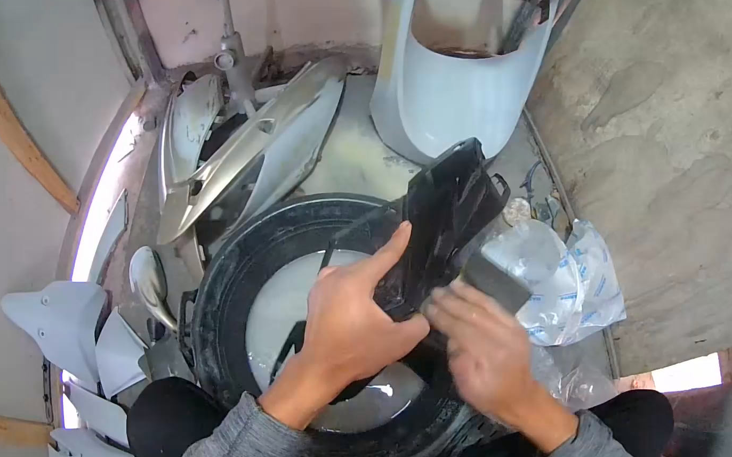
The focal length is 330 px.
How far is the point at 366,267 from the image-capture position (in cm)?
26.8

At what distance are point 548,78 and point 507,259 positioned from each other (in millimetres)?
633

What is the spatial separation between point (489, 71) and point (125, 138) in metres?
1.190

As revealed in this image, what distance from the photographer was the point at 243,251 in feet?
1.783

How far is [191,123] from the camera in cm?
68.8

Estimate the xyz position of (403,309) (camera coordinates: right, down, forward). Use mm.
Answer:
(30, 67, 265)

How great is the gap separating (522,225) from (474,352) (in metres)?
0.461

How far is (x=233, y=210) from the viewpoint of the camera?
0.757 metres

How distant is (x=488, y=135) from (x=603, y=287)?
1.546ft

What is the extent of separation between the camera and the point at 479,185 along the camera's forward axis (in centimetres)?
34.6

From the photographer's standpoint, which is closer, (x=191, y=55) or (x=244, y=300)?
(x=244, y=300)

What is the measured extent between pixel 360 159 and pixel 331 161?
0.257 feet

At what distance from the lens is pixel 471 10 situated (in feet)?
2.889

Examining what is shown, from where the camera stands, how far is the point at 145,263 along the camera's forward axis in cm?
62.9

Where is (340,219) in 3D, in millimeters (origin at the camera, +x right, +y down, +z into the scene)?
(-47, -16, 603)

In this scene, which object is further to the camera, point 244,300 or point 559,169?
point 559,169

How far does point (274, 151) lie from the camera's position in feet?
2.206

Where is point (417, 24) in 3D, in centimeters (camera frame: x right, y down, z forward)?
(15.4, -69.9, 95.3)

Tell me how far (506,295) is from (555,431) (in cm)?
15.9

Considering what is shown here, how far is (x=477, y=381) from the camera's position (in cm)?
24.9
